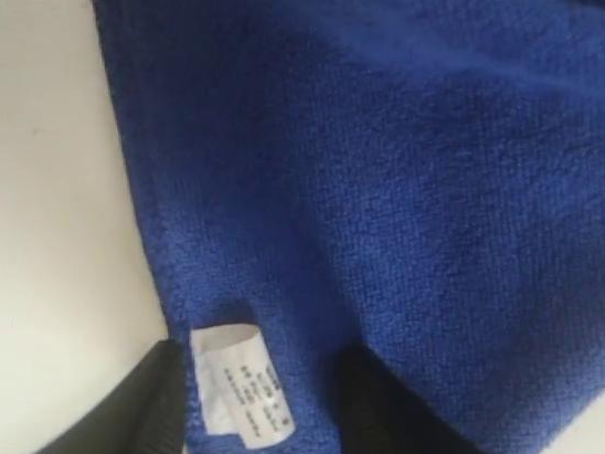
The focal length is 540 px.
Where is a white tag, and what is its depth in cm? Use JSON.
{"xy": [243, 401], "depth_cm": 11.7}
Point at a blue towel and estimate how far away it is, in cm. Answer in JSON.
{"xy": [380, 172], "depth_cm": 11.3}
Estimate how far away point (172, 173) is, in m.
0.12
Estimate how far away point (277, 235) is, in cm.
11.7
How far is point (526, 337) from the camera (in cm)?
11.4
